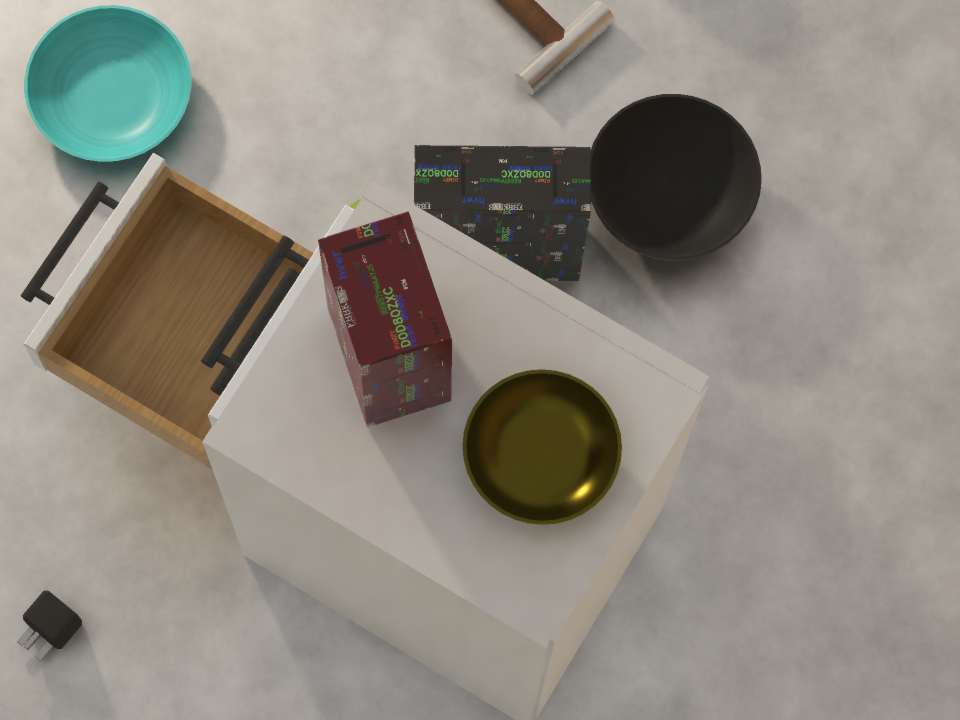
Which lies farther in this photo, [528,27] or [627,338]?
[528,27]

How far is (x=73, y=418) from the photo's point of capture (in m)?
2.507

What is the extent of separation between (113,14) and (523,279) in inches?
27.19

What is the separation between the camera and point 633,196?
8.428 feet

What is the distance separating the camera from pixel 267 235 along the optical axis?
230.1 cm

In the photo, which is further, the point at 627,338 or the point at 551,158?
the point at 551,158

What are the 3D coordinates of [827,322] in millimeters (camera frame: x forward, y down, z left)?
(2543, -36, -330)

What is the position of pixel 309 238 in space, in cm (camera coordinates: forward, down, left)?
(255.8, -11.6, 16.3)

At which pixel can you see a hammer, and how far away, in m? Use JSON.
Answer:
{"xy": [555, 39], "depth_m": 2.589}

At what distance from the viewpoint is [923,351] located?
8.322 feet

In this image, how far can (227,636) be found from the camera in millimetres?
2455

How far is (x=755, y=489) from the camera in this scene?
8.198ft

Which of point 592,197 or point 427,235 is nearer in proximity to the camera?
point 427,235

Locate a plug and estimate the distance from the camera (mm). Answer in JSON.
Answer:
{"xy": [49, 623], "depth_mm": 2414}

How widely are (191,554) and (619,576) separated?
396 millimetres

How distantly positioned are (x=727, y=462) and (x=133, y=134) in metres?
0.649

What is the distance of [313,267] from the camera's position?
2.101 meters

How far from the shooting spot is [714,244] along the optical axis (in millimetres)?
2524

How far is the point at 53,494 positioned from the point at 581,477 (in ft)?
2.149
